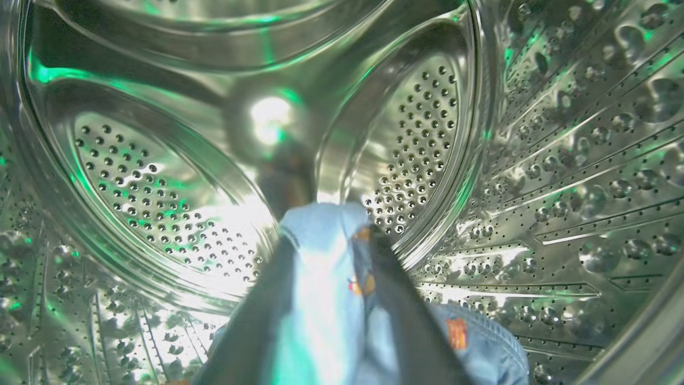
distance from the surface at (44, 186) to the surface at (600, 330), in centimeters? Estimated: 54.1 centimeters.
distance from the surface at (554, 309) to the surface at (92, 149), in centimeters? Estimated: 50.0 centimeters.
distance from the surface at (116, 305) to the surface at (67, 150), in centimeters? Estimated: 18.7 centimeters.
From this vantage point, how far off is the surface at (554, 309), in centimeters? Depth: 21.1 centimeters.
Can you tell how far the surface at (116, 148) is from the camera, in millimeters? About 311 millimeters from the camera.
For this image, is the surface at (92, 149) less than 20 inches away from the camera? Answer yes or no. Yes
